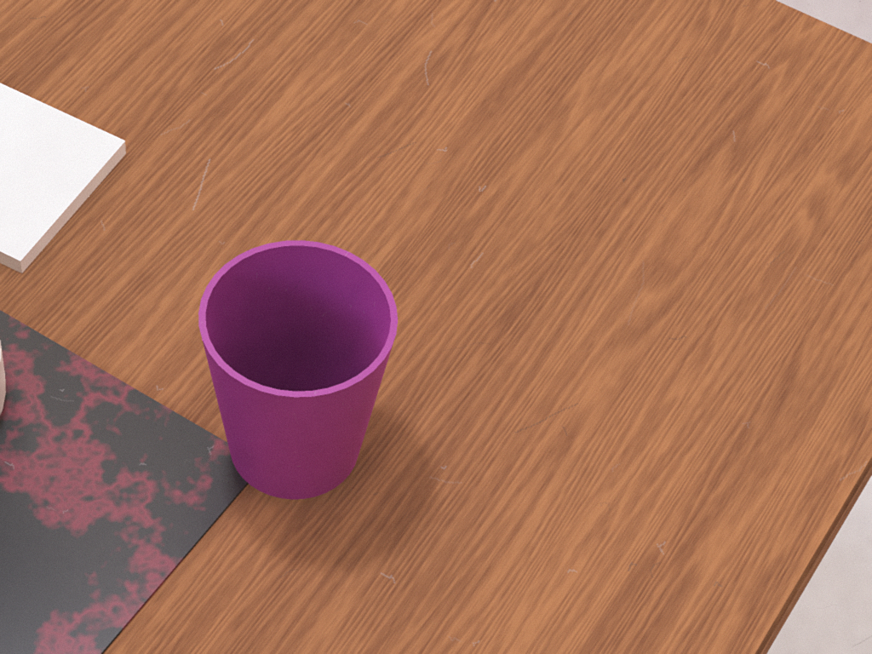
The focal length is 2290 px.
Q1. Determine whether the cup @ [296, 346] is located at a distance greater than 200 cm from the camera.
A1. no

Q2. So how far is the cup @ [296, 346] from the point at [347, 428]? Use a full sentence.
A2. The distance from the cup @ [296, 346] to the point at [347, 428] is 6.9 cm.

Q3. From the camera, how far is the point at [44, 139]? Use a full sentence.
A3. From the viewpoint of this photo, the point at [44, 139] is 115.9 cm away.

Q4. Checking: how far is the point at [347, 428] from my camera right now? Use a full sentence.
A4. The depth of the point at [347, 428] is 100.1 cm.

Q5. The point at [44, 203] from the point at [301, 356], distance? Use a full sentence.
A5. Between the point at [44, 203] and the point at [301, 356], the distance is 16.8 cm.

